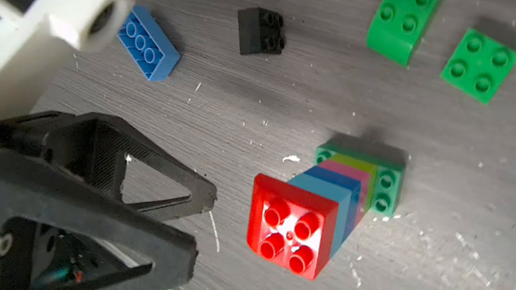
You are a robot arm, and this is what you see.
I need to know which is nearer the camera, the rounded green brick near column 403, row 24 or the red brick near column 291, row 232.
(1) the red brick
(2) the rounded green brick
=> 1
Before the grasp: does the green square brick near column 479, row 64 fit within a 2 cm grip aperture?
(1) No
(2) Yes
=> 1
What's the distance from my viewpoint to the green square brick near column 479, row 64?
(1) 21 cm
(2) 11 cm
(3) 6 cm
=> 1
